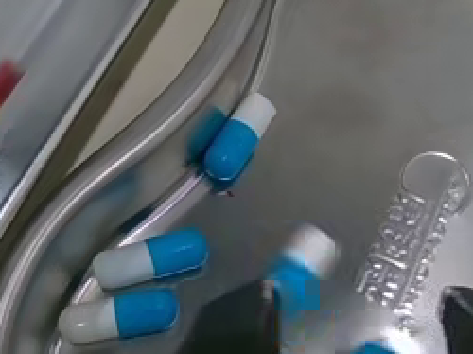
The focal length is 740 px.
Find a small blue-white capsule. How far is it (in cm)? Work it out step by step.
Pixel: (235, 144)
Opposite edges: (212, 179), (266, 98)
Size in pixels = sqrt((266 - 212)**2 + (179 - 98)**2) = 97 px
Physical size ~ 2.0 cm
Distance = focal length * physical size / size in pixels = 740 * 2.0 / 97 = 15.3 cm
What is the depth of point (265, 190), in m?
0.15
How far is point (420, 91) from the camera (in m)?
0.17
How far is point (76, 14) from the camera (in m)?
0.13
